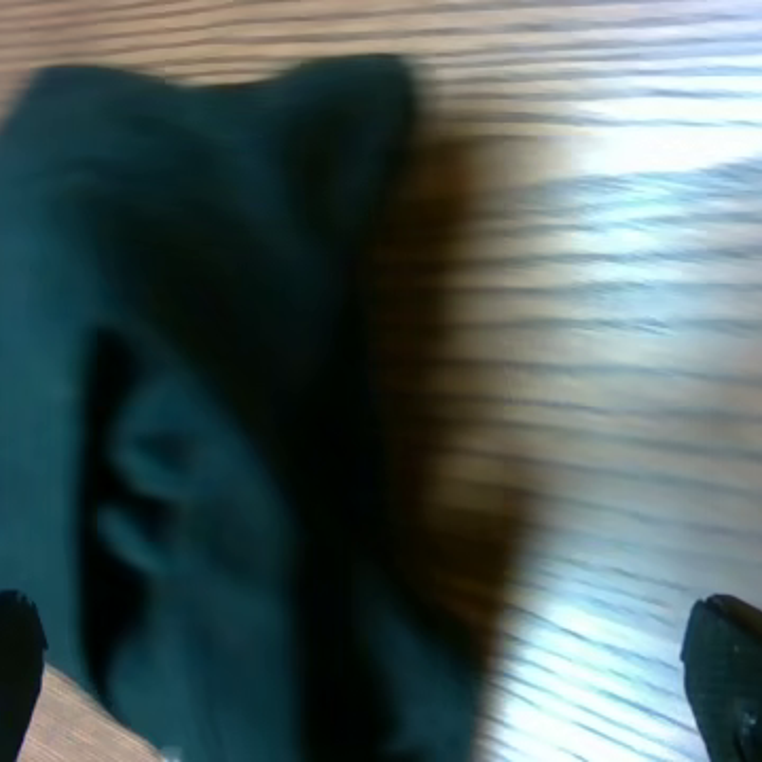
With depth held fixed, what translation aligns the gripper with the black fabric @ column 117, row 246 (metres)? Use signs: + is right and up.
[-0.047, 0.039]
What's the remaining forward stroke to the black fabric @ column 117, row 246 (metres)?
0.058
